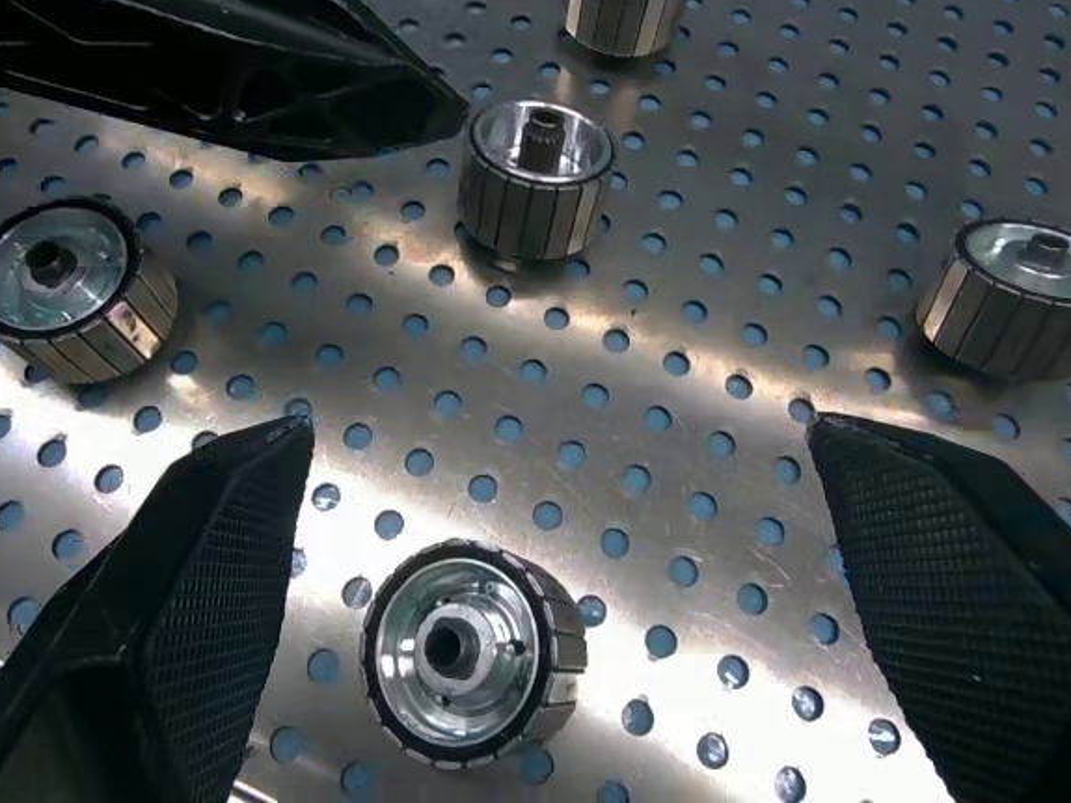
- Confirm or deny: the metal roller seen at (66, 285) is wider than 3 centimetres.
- Yes
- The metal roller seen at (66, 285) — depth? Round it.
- Looks like 0.16 metres.
